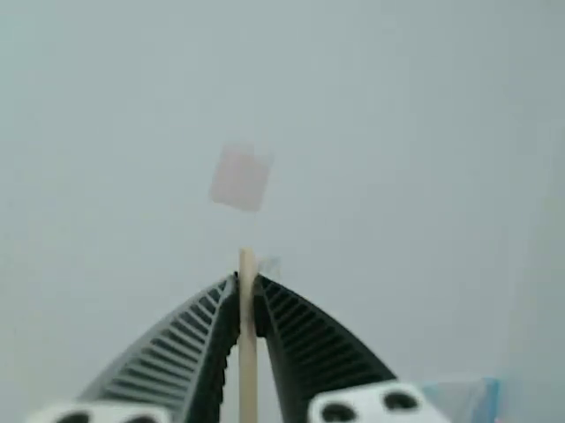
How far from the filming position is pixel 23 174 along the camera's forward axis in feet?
1.022

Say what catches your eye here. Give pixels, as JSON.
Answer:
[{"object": "wooden chopstick", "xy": [247, 344]}]
